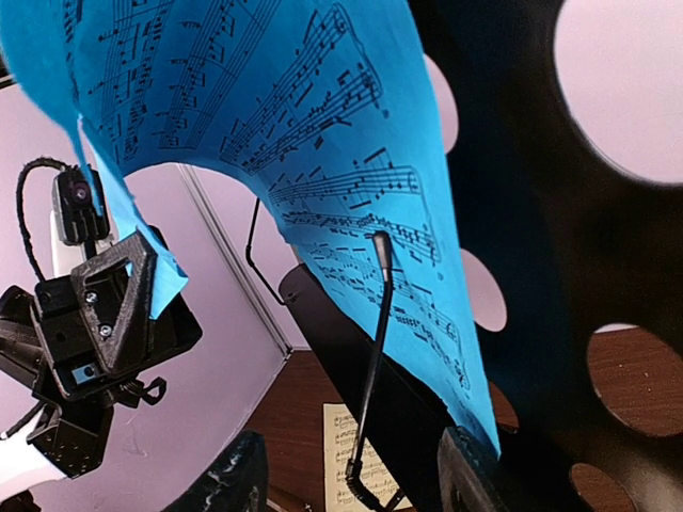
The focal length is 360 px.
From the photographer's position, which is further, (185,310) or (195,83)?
(185,310)

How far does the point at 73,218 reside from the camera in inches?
7.41

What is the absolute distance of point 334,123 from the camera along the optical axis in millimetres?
100

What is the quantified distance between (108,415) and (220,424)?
650mm

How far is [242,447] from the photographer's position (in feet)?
0.259

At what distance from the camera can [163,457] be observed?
0.656 meters

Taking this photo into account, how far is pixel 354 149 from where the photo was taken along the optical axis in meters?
0.098

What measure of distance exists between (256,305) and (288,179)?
0.871 metres

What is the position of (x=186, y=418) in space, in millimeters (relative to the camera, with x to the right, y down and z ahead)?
(-377, 389, 733)

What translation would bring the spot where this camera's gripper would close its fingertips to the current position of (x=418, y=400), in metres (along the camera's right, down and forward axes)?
(0.036, 0.021, 0.082)

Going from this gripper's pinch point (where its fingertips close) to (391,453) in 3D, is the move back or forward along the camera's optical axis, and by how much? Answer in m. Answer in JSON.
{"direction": "forward", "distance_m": 0.072}

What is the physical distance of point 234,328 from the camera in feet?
3.012

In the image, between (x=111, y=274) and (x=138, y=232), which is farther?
(x=111, y=274)

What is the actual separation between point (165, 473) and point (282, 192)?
795 millimetres

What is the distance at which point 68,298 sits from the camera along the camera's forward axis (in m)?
0.164

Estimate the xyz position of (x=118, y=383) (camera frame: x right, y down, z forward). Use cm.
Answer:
(-15.4, 8.8, 20.1)

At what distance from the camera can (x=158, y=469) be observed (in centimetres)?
63.3

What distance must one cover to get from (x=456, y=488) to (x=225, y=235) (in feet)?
2.984

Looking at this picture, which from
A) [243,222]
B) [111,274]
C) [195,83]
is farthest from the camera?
[243,222]

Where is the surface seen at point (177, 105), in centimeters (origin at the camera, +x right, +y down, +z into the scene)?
(-7.5, -6.6, 14.0)

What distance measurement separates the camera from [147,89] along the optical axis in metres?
0.120

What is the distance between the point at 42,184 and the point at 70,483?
59.0 cm

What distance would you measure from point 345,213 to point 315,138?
3.0cm

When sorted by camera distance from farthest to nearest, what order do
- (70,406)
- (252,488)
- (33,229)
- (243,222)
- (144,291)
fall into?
(243,222) → (33,229) → (70,406) → (144,291) → (252,488)

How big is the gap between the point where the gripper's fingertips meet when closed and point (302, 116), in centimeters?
10.4

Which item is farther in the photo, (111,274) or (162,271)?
(111,274)

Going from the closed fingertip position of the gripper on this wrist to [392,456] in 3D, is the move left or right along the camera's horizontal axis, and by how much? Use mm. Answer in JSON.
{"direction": "right", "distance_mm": 21}
